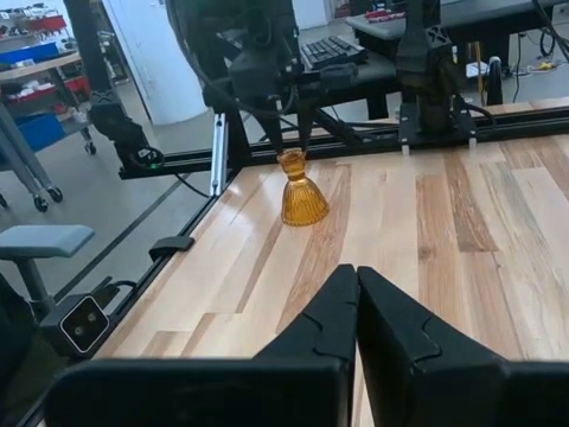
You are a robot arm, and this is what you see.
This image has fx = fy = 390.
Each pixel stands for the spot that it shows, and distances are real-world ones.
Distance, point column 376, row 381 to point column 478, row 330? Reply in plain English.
Somewhere around 279 millimetres.
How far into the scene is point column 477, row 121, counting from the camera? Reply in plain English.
That's 629 millimetres.
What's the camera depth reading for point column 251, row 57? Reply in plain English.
I'd say 403 millimetres.
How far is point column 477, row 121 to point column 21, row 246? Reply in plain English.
Best guess: 902 millimetres.
